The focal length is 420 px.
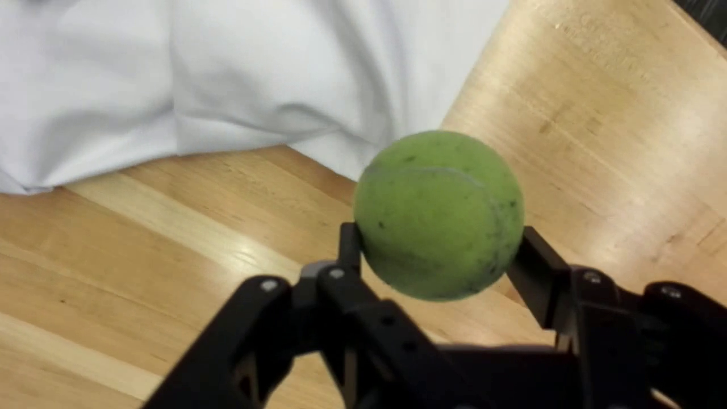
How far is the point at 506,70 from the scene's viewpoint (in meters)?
0.256

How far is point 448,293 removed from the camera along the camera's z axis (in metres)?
0.155

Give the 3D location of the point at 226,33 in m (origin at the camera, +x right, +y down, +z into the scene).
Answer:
(-0.065, -0.081, 0.197)

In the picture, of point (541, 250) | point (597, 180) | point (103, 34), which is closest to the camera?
point (541, 250)

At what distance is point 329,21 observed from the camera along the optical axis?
8.09 inches

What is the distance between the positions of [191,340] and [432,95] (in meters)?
0.232

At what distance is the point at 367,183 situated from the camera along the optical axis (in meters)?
0.156

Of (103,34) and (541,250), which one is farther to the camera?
(103,34)

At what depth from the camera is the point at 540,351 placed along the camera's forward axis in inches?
3.74

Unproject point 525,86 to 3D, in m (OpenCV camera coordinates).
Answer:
(0.101, -0.074, 0.260)

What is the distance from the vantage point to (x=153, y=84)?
0.215 metres

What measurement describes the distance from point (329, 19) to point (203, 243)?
6.36 inches

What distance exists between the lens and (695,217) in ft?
0.983

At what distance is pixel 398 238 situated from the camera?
0.148 meters

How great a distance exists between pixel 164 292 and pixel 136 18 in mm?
169

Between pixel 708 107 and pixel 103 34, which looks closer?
pixel 103 34

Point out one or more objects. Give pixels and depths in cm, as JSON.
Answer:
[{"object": "ball", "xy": [438, 216], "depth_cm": 14.2}]

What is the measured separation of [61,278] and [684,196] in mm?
425
